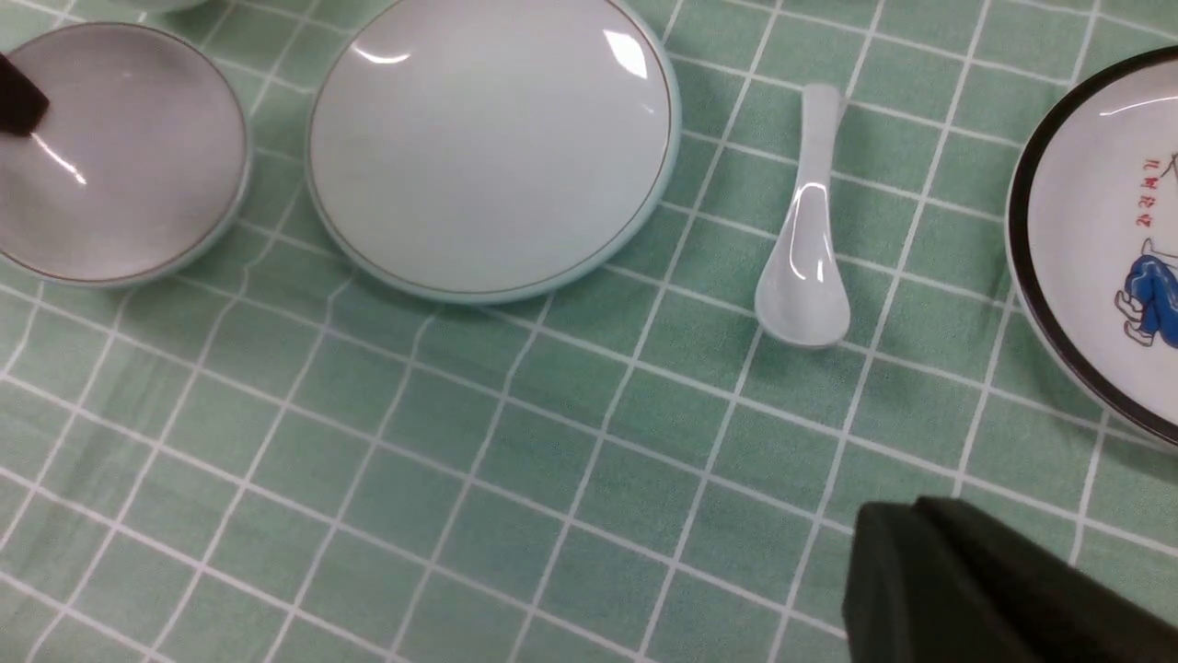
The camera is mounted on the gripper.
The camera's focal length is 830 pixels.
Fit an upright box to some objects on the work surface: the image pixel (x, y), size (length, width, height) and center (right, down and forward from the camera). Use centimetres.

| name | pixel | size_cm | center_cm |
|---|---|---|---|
| white spoon | [801, 297] | [12.8, 3.8, 1.6] | [9.8, -5.5, 37.9] |

